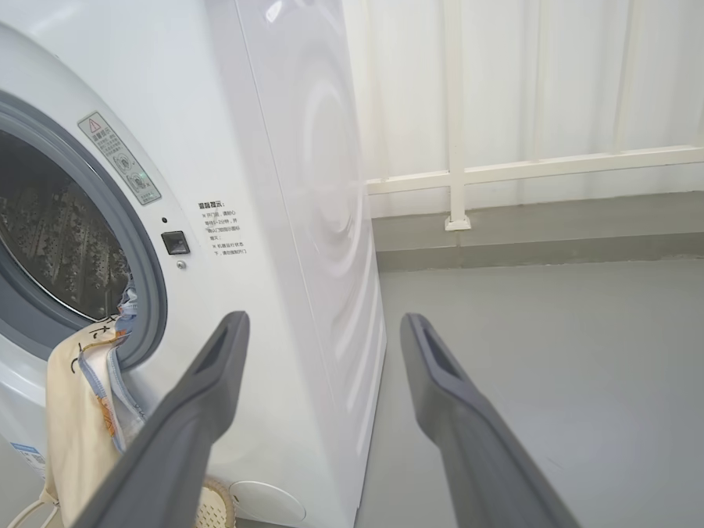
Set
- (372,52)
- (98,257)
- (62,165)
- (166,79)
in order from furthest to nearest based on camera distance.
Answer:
(372,52)
(98,257)
(62,165)
(166,79)

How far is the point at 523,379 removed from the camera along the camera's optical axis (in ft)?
2.449

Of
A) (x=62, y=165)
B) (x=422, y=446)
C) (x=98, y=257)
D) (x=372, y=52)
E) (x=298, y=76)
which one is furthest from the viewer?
(x=372, y=52)

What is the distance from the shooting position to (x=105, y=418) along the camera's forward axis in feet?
1.381

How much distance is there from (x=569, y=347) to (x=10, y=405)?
3.258 ft

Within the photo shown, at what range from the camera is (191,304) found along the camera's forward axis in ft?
1.206

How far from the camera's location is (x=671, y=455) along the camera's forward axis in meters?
0.576

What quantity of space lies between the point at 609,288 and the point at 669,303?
11.7 cm

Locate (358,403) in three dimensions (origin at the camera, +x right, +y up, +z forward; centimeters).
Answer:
(1.0, -21.1, 57.5)

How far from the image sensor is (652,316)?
85.6 cm

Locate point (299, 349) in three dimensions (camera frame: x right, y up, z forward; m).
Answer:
(-0.049, -0.081, 0.358)

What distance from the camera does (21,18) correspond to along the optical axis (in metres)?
0.254

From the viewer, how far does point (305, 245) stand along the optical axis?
0.382 metres

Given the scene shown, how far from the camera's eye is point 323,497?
1.516 ft

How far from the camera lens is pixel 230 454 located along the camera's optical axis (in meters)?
0.448

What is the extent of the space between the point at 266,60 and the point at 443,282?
891mm

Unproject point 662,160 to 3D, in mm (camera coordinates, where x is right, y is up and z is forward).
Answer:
(804, 267, 1079)

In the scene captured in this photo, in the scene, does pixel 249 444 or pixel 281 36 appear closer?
pixel 281 36

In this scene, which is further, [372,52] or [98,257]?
[372,52]

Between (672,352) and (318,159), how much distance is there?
76.8 cm

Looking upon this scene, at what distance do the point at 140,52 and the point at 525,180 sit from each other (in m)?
1.183

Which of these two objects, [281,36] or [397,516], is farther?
[397,516]

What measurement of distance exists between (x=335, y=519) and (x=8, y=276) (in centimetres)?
56.2
